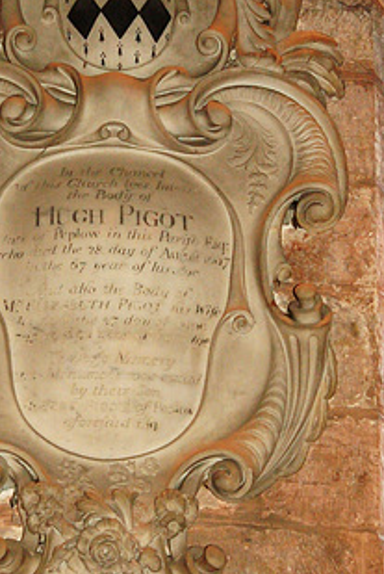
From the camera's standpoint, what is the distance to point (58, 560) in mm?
2824

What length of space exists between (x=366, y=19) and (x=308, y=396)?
1.00 metres

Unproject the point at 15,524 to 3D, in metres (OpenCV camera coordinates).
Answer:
(-0.37, 0.50, 2.97)

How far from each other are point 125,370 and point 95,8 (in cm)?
82

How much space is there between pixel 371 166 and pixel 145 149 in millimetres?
586

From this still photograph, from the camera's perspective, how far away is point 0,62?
122 inches

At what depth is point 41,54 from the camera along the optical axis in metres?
3.12

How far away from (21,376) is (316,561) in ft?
2.41

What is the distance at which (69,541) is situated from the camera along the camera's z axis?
2.83 meters

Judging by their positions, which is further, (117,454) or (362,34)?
(362,34)

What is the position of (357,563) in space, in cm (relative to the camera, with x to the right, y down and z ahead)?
(35, 58, 302)

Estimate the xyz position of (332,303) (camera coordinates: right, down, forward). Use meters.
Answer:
(0.31, 0.04, 3.20)

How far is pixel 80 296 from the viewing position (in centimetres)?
293

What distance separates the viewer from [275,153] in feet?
10.2

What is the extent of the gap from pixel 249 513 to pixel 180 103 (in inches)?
35.0

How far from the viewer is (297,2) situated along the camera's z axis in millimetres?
3273

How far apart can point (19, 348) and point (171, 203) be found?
1.45 feet

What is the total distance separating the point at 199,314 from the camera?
2982 mm

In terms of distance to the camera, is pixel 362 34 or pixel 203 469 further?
pixel 362 34

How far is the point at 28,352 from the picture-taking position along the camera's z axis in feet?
9.62
